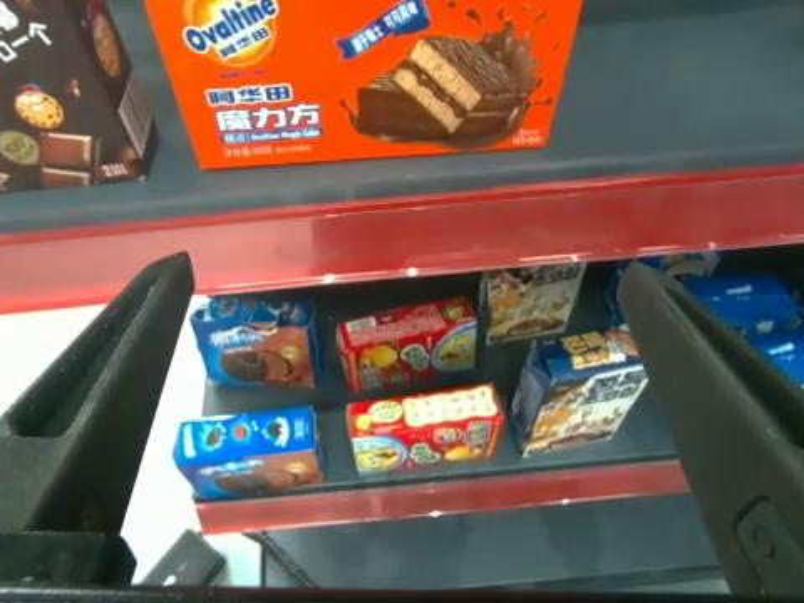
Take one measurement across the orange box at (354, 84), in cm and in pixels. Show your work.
Physical size ~ 14.4 cm
Endpoints: (173, 84), (560, 84)
Apparent size = 560 - 173 = 387 px
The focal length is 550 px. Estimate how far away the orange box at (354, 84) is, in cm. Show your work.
Distance from the camera = focal length * physical size / apparent size = 550 * 14.4 / 387 = 20.5 cm
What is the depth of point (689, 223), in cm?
22.5
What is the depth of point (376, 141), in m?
0.224
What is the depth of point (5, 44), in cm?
17.5
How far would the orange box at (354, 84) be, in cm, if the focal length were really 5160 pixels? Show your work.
Distance from the camera = focal length * physical size / apparent size = 5160 * 14.4 / 387 = 192.0 cm
